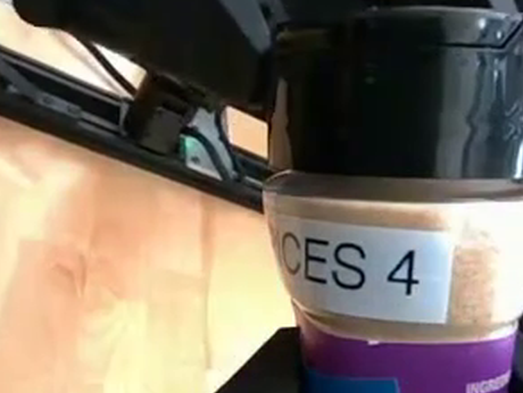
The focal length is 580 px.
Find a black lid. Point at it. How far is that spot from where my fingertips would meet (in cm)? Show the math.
Where the fingertips would meet: at (394, 350), depth ~ 10.9 cm
Black lid: at (415, 95), depth ~ 7.4 cm
Forward = object depth - fingertip depth = 7.4 - 10.9 = -3.5 cm
Right of the fingertips ~ -0.1 cm
Down from the fingertips ~ -3.8 cm
Total distance = sqrt(forward**2 + right**2 + down**2) = sqrt((-3.5)**2 + (-0.1)**2 + (-3.8)**2) = 5.2 cm
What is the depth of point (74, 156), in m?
0.50
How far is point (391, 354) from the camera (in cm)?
7.9
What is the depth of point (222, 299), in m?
0.49
